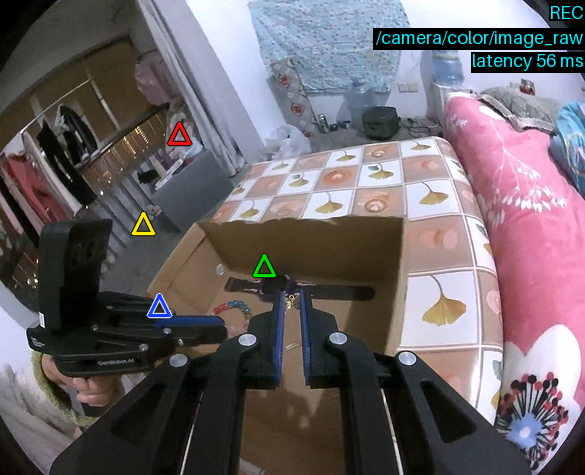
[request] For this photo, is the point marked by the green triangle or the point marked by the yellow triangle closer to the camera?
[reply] The point marked by the green triangle.
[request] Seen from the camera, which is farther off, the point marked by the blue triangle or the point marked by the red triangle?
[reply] The point marked by the red triangle.
